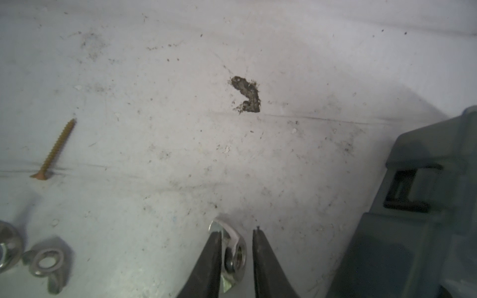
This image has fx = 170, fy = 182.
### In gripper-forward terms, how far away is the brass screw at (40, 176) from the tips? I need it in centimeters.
2.2 centimeters.

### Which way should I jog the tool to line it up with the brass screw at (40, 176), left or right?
Left.

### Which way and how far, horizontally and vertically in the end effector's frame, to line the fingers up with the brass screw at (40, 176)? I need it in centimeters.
Left: 11.7 centimeters / up: 2.5 centimeters.

